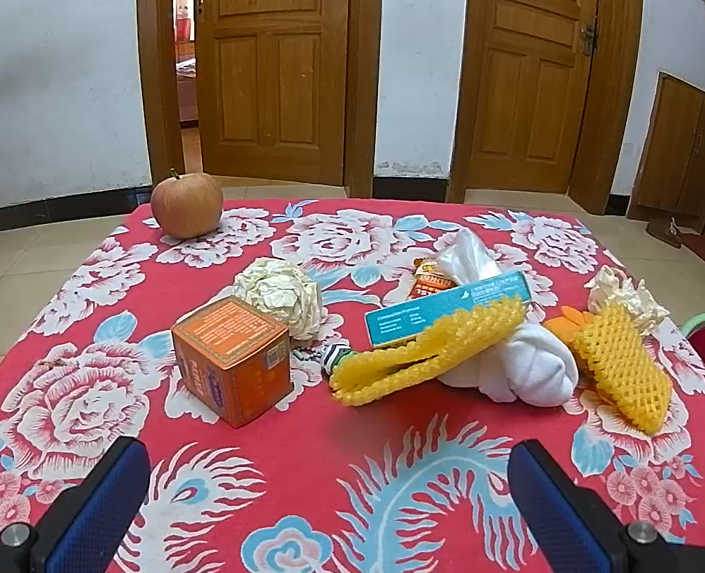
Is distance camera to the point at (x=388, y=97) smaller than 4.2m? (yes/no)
yes
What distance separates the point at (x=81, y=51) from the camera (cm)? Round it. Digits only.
136
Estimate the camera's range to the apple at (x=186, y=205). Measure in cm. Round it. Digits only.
37
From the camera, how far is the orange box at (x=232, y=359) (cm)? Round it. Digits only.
20
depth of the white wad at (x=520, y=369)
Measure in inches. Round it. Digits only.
8
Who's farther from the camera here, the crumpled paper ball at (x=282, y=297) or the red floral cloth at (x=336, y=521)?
crumpled paper ball
